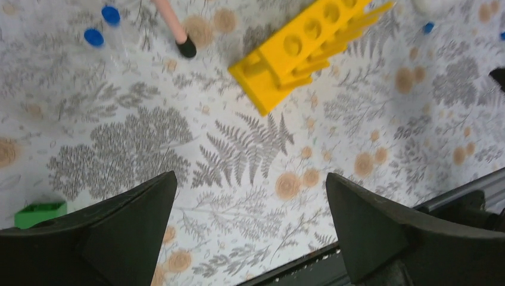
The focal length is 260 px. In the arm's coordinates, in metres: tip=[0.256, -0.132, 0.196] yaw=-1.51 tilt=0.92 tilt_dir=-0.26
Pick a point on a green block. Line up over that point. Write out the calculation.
Green block: pixel (36, 214)
Where the gripper would land: (194, 158)
Gap right in the image ≈ -0.150 m
Gap up in the image ≈ -0.047 m
Image right, in the arm's axes = (cos(yaw), sin(yaw)) = (cos(-1.51), sin(-1.51)) = (0.061, -0.998)
Image up, in the arm's axes = (-sin(yaw), cos(yaw)) = (0.998, 0.061)
Move = gap right × image right + gap up × image up = -0.150 × (0.061, -0.998) + (-0.047) × (0.998, 0.061) = (-0.056, 0.147) m
Target = tip + move = (0.256, -0.132) + (-0.056, 0.147) = (0.200, 0.015) m
Distance to move = √((-0.056)² + 0.147²) = 0.157 m
Lined up before the move (within 0.02 m)? 0.157 ≥ 0.02, so no
